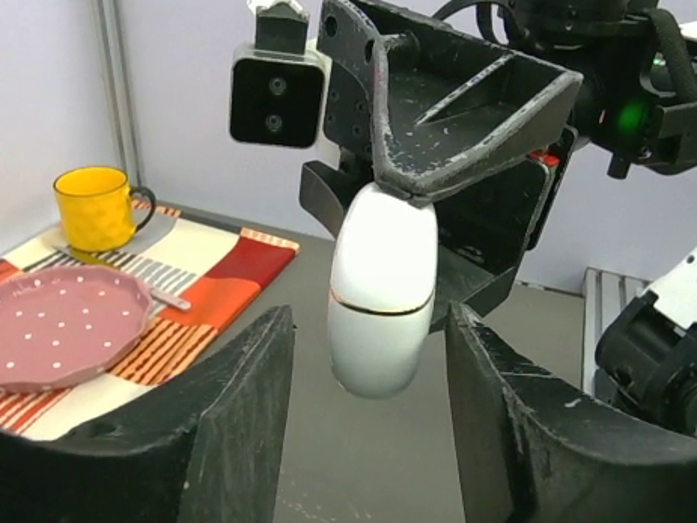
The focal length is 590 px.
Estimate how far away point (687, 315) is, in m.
0.442
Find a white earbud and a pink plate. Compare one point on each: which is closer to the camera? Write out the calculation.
White earbud: at (387, 249), depth ≈ 12.2 cm
Pink plate: at (51, 326), depth ≈ 61.7 cm
Depths: 12.2 < 61.7
Answer: white earbud
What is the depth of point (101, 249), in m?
0.758
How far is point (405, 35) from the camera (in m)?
0.204
